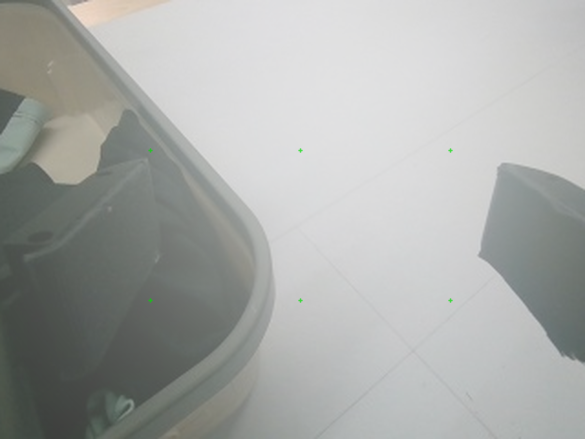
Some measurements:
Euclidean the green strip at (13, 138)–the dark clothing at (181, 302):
199mm.
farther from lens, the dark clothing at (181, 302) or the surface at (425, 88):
The surface at (425, 88).
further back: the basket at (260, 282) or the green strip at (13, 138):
The green strip.
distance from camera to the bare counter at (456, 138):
280mm.
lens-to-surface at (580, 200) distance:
77mm.
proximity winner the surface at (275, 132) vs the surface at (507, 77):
The surface at (275, 132).
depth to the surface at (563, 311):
75mm.
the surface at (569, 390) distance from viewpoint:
179mm.
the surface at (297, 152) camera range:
269mm.
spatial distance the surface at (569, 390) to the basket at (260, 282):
161mm.
